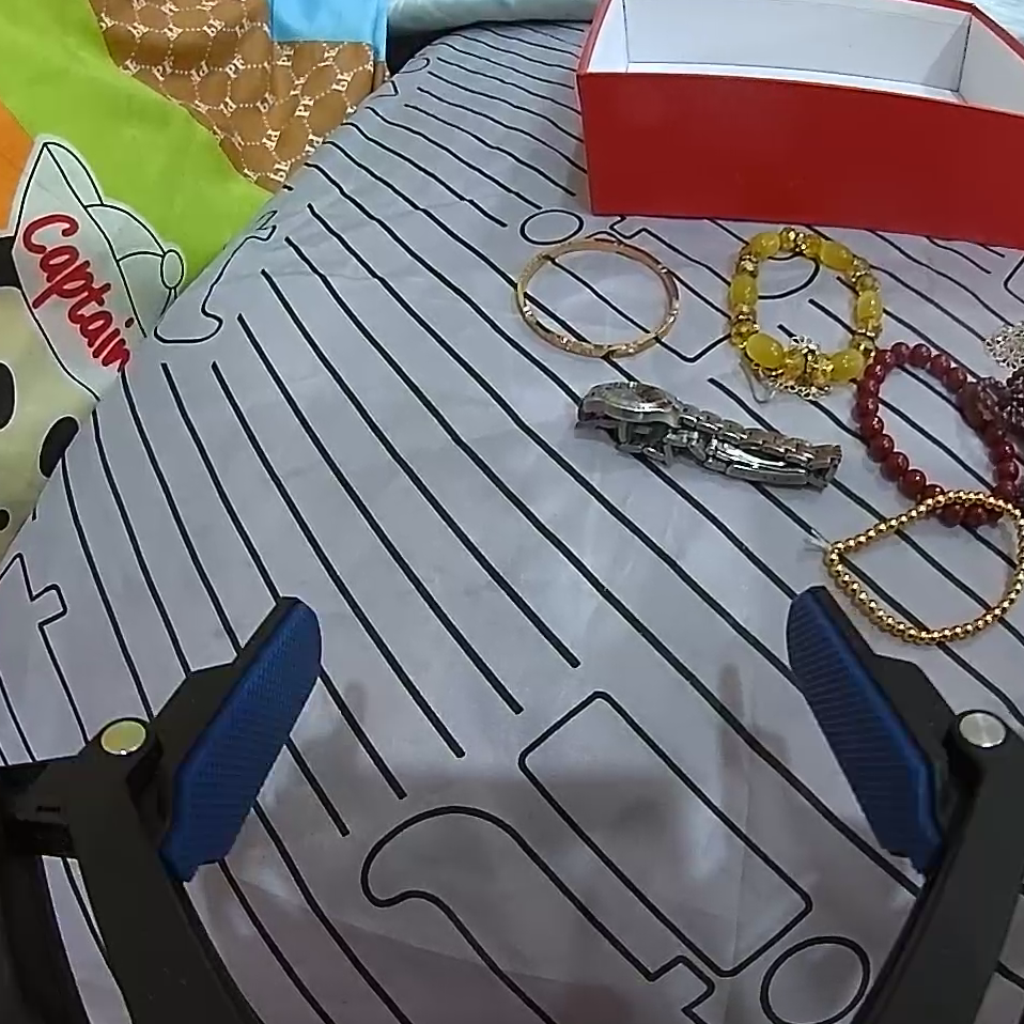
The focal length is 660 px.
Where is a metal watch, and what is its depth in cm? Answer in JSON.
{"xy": [710, 439], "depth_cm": 18.9}
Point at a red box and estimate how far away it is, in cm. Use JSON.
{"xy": [843, 159], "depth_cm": 22.2}
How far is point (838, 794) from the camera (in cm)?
12.6
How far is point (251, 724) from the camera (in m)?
0.08
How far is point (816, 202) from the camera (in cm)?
24.2
